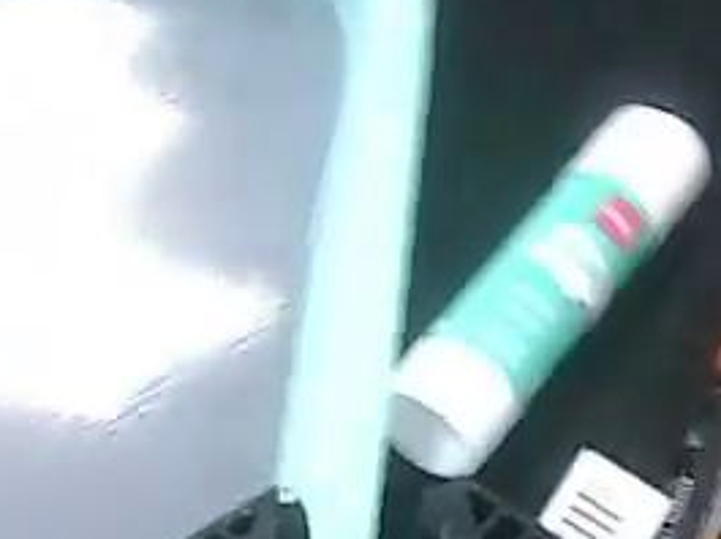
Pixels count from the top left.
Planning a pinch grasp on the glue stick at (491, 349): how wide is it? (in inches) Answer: ~0.8in
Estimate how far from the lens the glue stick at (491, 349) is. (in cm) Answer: ~20.3cm
